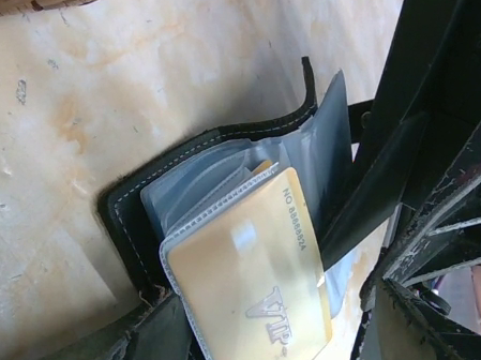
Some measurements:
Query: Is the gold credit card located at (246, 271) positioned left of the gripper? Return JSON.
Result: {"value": true}
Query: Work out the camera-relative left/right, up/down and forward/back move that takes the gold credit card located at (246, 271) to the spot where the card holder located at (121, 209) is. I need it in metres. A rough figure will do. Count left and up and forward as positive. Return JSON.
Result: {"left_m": 0.03, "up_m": 0.02, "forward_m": -0.02}
